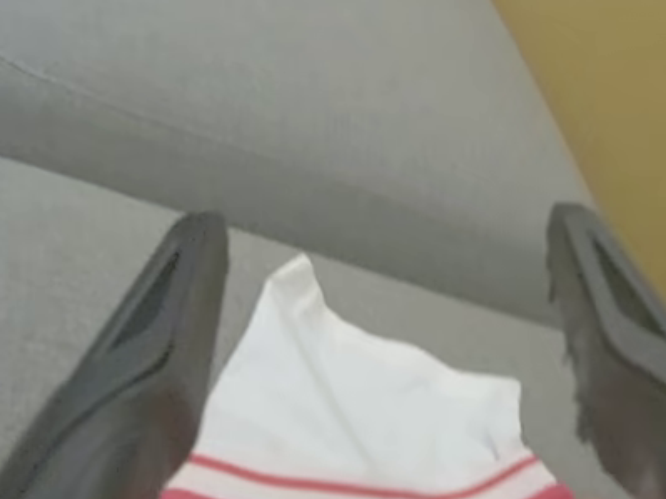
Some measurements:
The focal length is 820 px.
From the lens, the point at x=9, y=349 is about 28.5 cm away.
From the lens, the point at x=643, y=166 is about 73.7 cm away.
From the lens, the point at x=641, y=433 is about 7.8 cm away.
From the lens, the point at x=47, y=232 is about 33.9 cm away.
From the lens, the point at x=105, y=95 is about 47.5 cm away.
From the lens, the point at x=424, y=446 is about 34.0 cm away.
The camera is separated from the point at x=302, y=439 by 30.7 cm.
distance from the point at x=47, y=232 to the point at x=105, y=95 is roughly 16.0 cm
